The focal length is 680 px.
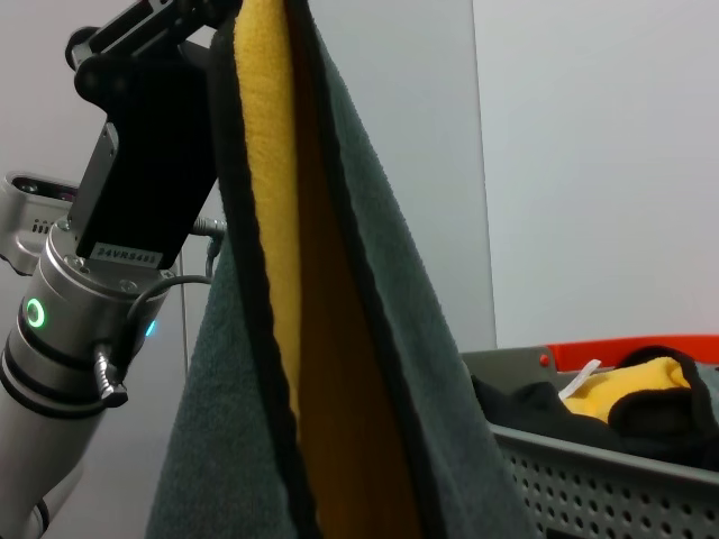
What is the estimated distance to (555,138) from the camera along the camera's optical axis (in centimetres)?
79.8

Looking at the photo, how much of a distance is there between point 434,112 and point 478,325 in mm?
279

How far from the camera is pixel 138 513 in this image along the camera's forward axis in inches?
25.87

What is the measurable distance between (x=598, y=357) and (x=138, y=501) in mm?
446

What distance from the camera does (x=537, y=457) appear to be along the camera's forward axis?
1.183 ft

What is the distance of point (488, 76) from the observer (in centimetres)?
90.4

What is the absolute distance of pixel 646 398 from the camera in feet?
1.13

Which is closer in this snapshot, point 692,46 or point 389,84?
point 692,46

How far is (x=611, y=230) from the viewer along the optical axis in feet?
2.37

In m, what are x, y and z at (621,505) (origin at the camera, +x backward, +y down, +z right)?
(-0.313, 0.107, 0.116)

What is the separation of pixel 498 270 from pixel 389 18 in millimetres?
348

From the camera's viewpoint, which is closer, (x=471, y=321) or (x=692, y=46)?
(x=692, y=46)

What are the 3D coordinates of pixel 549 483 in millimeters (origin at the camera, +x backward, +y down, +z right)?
(-356, 110, 95)

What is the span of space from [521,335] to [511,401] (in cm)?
44.0

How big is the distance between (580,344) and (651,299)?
189mm

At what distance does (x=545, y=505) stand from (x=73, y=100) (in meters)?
0.57

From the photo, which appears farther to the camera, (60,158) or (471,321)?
(471,321)

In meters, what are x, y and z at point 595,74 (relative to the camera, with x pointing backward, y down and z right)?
(-0.745, -0.214, 0.248)

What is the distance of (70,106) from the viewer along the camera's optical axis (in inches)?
26.55

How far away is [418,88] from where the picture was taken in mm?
872

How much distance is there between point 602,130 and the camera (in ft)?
2.42
